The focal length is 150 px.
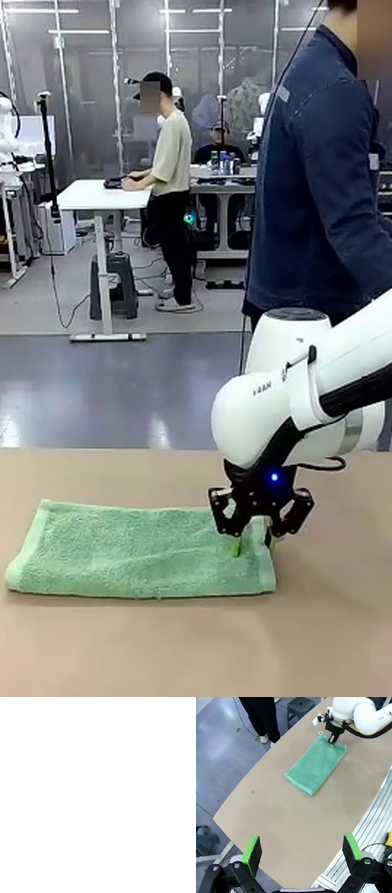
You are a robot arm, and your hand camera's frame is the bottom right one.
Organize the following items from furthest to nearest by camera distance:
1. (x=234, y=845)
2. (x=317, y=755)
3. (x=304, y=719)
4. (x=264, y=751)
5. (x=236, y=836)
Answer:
(x=264, y=751), (x=234, y=845), (x=304, y=719), (x=317, y=755), (x=236, y=836)

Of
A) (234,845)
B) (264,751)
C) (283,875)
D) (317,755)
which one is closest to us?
(283,875)

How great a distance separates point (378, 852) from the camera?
69.4 centimetres

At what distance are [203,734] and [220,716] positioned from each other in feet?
1.476

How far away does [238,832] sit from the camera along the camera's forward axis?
0.684 meters

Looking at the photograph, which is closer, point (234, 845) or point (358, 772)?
point (358, 772)

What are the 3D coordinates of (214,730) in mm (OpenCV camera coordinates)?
(-1353, -1082, 2112)

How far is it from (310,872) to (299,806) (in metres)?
0.308

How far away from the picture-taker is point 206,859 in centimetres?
119.9

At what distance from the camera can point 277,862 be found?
624mm

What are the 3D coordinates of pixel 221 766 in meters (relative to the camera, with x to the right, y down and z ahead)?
(-1.015, -0.395, 1.870)

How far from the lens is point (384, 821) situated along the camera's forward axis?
74.1 cm

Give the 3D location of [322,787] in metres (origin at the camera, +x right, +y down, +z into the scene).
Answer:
(0.135, -0.034, 0.698)

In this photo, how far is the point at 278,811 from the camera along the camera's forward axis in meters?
0.691

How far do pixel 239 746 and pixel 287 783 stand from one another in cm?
154.2

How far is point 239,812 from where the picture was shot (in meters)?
0.713

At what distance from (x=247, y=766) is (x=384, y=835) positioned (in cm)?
166.2

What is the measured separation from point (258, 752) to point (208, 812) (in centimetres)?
102.1

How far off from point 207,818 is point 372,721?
6.448 feet

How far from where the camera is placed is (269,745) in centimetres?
186.0

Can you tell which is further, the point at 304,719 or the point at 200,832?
the point at 200,832

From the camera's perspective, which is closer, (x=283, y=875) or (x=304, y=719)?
(x=283, y=875)

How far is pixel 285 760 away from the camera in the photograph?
76.5 cm
